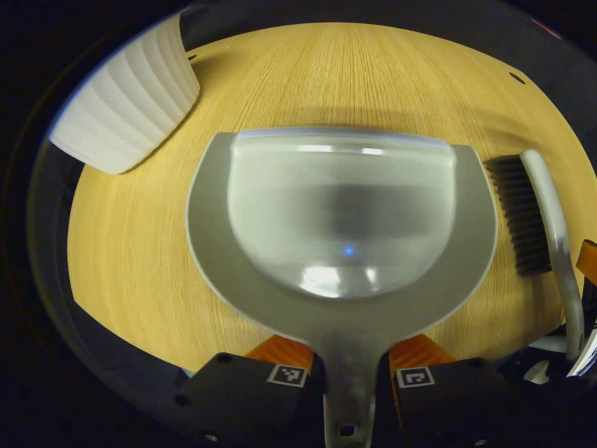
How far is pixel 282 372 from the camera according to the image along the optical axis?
2.59 inches

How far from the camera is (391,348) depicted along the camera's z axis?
80 mm

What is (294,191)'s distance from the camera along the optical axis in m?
0.131

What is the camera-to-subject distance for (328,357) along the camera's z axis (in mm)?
86

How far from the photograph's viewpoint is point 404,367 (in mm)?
62

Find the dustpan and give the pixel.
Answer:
(342, 217)

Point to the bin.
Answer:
(122,111)

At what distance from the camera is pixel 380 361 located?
75mm

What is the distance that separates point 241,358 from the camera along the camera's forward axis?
7.5 cm

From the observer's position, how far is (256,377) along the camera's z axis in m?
0.062
